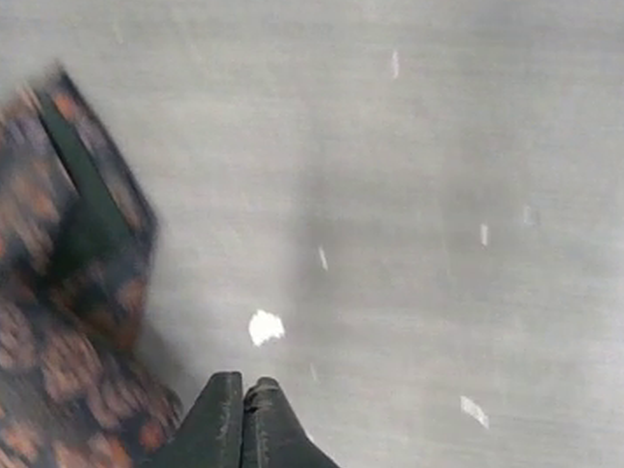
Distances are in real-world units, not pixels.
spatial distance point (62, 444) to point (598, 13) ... 17.3 centimeters
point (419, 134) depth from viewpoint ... 20.9 centimeters
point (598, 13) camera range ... 19.8 centimeters
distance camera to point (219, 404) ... 12.2 centimeters
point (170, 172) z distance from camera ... 22.3 centimeters
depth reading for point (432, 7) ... 20.4 centimeters
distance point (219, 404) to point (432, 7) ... 12.8 centimeters
